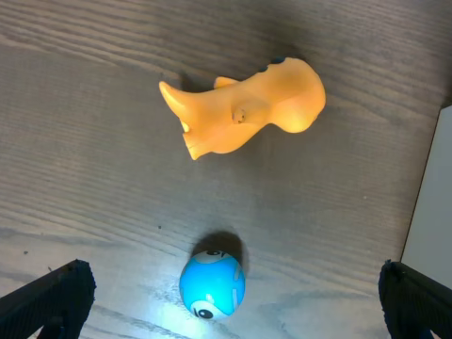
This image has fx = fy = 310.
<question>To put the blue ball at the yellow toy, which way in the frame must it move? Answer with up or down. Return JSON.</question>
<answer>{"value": "up"}</answer>
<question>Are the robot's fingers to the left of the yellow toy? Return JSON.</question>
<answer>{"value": true}</answer>
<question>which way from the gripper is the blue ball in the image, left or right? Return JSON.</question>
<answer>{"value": "left"}</answer>
